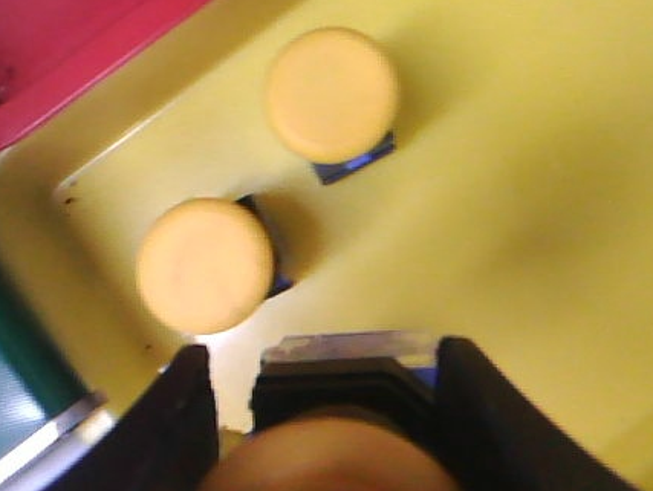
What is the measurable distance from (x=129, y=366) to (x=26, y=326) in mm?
54

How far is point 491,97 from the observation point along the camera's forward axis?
28.0cm

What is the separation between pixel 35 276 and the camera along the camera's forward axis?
25.3 cm

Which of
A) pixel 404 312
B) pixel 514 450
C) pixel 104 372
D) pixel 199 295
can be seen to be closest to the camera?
pixel 514 450

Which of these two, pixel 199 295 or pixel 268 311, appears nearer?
pixel 199 295

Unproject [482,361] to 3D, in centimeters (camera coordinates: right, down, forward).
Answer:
(2.2, 1.6, 10.6)

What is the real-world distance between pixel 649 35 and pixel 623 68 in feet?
0.049

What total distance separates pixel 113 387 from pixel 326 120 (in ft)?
0.405

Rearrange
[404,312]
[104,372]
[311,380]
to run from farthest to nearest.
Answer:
[404,312] → [104,372] → [311,380]

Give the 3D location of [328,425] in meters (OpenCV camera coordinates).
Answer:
(0.000, 0.022, 0.094)

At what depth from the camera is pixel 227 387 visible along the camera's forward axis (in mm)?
286

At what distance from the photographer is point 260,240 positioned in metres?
0.211

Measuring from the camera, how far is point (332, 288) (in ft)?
0.930

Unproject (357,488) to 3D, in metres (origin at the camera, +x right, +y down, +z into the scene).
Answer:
(0.003, 0.027, 0.087)

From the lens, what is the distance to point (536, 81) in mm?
278

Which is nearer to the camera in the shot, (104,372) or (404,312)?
(104,372)

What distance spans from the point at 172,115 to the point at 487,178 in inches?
4.78

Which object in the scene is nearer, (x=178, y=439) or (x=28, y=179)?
(x=178, y=439)

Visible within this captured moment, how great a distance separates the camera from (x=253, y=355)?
285 mm

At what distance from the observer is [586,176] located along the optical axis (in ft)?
0.913

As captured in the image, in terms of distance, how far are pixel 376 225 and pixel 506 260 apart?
5.0cm

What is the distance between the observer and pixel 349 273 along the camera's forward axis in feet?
0.930
